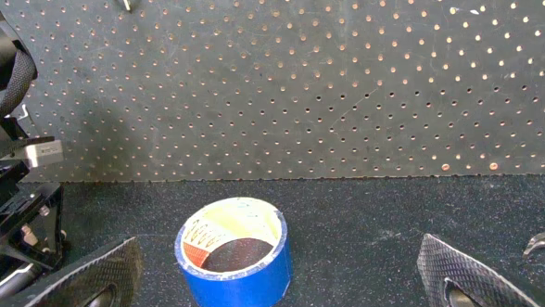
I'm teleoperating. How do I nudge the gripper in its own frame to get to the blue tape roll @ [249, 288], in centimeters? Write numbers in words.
two centimetres to the left, then twelve centimetres down, then seven centimetres forward

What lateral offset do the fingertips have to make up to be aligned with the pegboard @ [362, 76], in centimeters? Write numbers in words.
eight centimetres to the right

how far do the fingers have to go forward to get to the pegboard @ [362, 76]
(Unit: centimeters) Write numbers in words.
twenty-four centimetres

